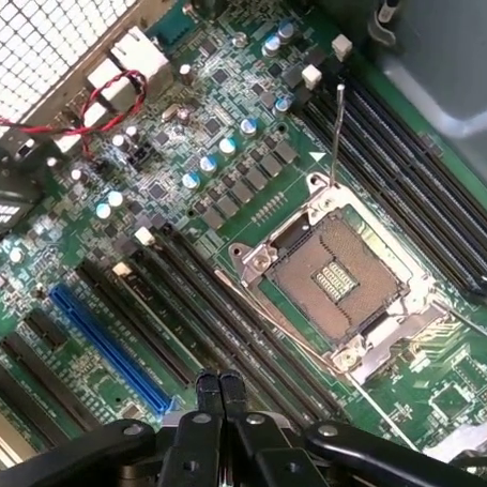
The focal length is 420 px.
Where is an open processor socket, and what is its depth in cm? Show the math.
Location: (336, 272)
Edge pixels: (285, 223), (393, 344)
Size in the image = √((393 − 285)² + (344 − 223)²) = 162 px
Real size ≈ 8.4 cm
Depth = focal length × real size / size in the image = 420 × 8.4 / 162 = 21.8 cm
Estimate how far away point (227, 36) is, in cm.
22.6
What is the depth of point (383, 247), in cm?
22.5
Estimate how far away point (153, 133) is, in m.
0.23
